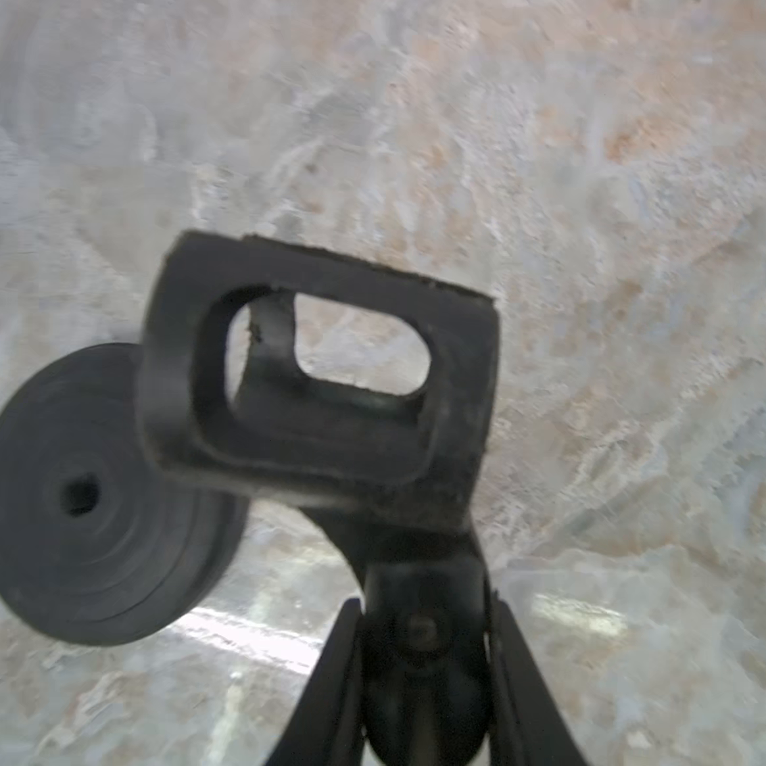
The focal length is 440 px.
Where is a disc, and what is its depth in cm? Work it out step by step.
Location: (106, 545)
Opposite edges: (14, 394), (173, 620)
Size in the image = √((173 − 14)² + (620 − 394)²) = 276 px
Actual size ≈ 11.8 cm
Distance from the camera = focal length × actual size / size in the image = 440 × 11.8 / 276 = 18.8 cm
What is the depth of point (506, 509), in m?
0.18
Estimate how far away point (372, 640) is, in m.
0.08
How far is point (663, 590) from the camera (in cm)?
17.5
